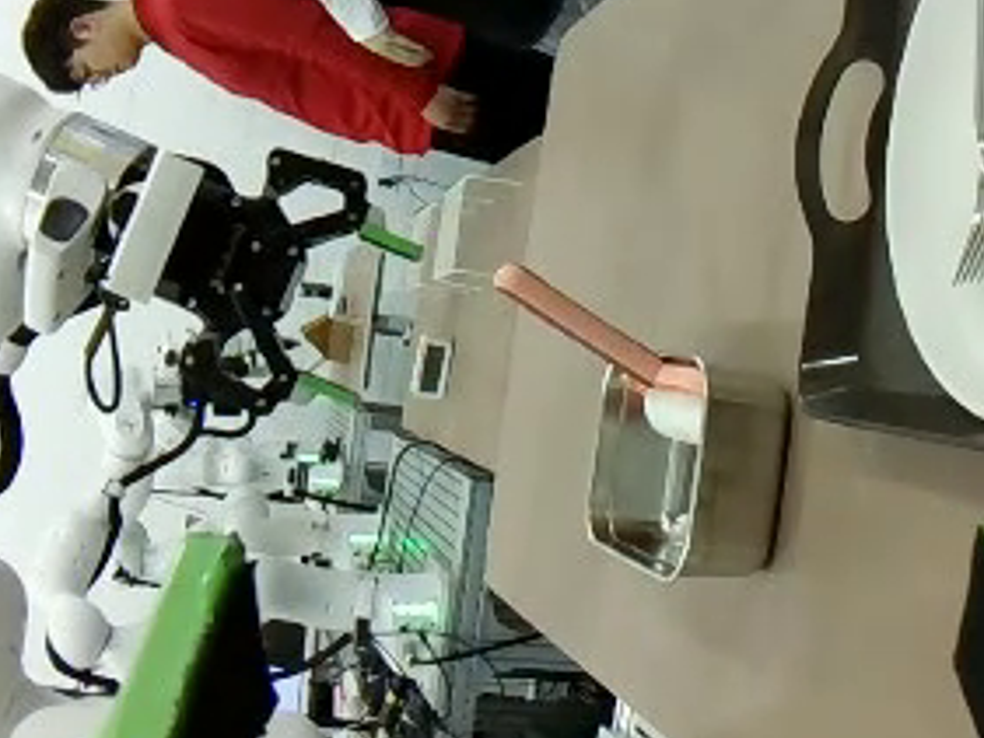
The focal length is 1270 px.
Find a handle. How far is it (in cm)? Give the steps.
Position in the image: (513, 281)
Opposite edges: (498, 270), (658, 377)
Apparent size = sqrt((658 - 498)^2 + (377 - 270)^2) = 192 px
Physical size: about 11.0 cm
Depth = focal length * physical size / apparent size = 1270 * 11.0 / 192 = 72.8 cm
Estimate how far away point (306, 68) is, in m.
2.196
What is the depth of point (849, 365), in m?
0.627
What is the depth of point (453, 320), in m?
2.603
